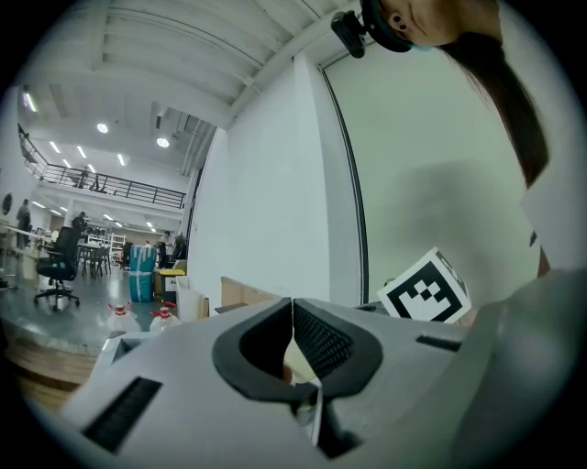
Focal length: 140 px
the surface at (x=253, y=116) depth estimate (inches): 39.1
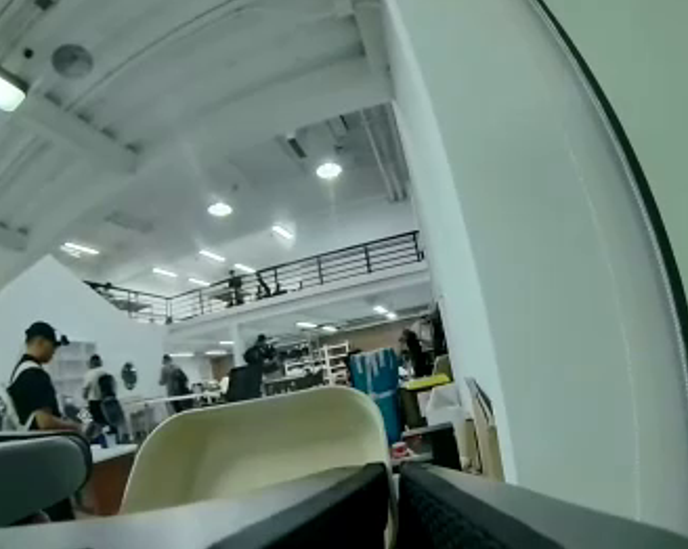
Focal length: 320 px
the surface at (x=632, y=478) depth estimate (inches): 9.0
